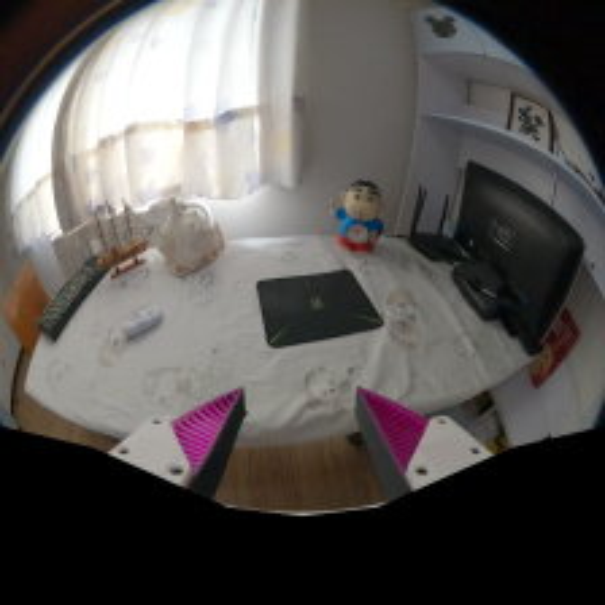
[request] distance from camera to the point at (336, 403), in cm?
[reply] 35.7 cm
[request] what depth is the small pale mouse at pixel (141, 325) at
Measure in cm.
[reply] 41.3 cm
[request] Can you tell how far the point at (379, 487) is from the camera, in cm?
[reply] 80.3 cm
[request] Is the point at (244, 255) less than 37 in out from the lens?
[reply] Yes
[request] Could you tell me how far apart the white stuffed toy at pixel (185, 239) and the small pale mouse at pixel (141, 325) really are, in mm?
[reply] 249 mm
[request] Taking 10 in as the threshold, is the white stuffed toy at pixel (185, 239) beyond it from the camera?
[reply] Yes
